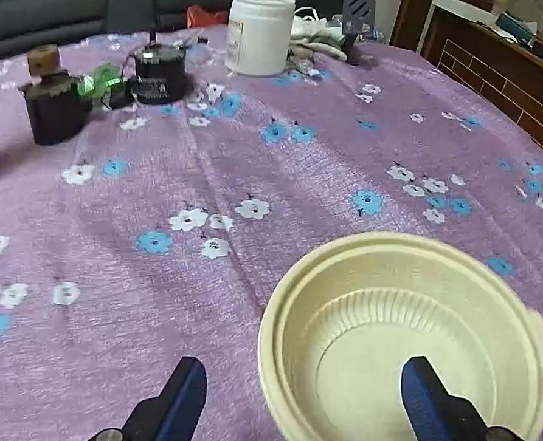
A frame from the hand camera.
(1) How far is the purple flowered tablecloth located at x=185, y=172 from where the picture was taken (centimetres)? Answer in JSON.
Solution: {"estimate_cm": 30}
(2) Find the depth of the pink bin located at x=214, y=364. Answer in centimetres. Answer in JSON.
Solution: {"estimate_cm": null}
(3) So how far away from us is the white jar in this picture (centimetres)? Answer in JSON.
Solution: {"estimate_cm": 43}
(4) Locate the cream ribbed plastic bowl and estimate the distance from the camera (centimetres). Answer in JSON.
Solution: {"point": [367, 336], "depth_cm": 19}
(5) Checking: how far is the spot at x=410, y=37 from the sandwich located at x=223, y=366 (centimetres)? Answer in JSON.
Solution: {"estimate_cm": null}
